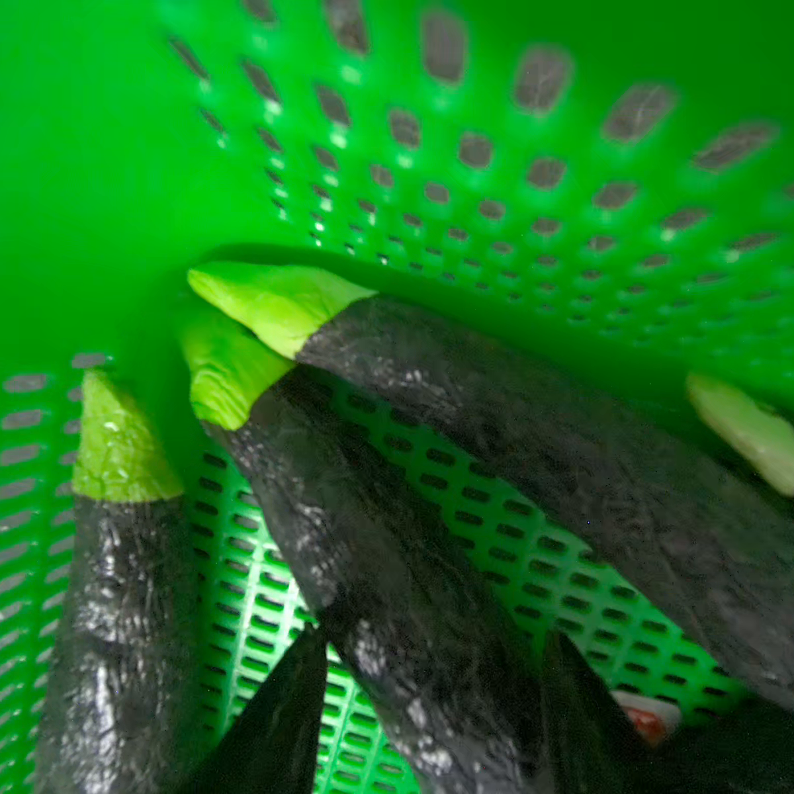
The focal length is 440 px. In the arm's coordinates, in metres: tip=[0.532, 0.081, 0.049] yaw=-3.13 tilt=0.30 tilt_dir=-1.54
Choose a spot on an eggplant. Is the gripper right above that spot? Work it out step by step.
Eggplant: pixel (379, 550)
Where the gripper would land: (443, 651)
Offset right in the picture ≈ -0.013 m
Offset up in the picture ≈ 0.023 m
Picture right, in the arm's axes = (cos(yaw), sin(yaw)) = (cos(-3.13), sin(-3.13)) = (-1.000, -0.012)
Picture up, in the arm's axes = (-sin(yaw), cos(yaw)) = (0.012, -1.000)
Move = offset right × picture right + offset up × picture up = -0.013 × (-1.000, -0.012) + 0.023 × (0.012, -1.000) = (0.013, -0.023) m
Target = tip + move = (0.532, 0.081) + (0.013, -0.023) = (0.545, 0.058) m
Length of the move = √(0.013² + (-0.023)²) = 0.026 m
Lined up (within 0.02 m)? 0.026 ≥ 0.02, so no
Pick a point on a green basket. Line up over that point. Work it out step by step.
Green basket: pixel (0, 171)
Where the gripper would land: (443, 651)
Offset right in the picture ≈ -0.058 m
Offset up in the picture ≈ 0.083 m
Picture right, in the arm's axes = (cos(yaw), sin(yaw)) = (cos(-3.13), sin(-3.13)) = (-1.000, -0.012)
Picture up, in the arm's axes = (-sin(yaw), cos(yaw)) = (0.012, -1.000)
Move = offset right × picture right + offset up × picture up = -0.058 × (-1.000, -0.012) + 0.083 × (0.012, -1.000) = (0.059, -0.082) m
Target = tip + move = (0.532, 0.081) + (0.059, -0.082) = (0.591, -0.001) m
Length of the move = √(0.059² + (-0.082)²) = 0.101 m
Lined up before moving (within 0.02 m)? 0.101 ≥ 0.02, so no
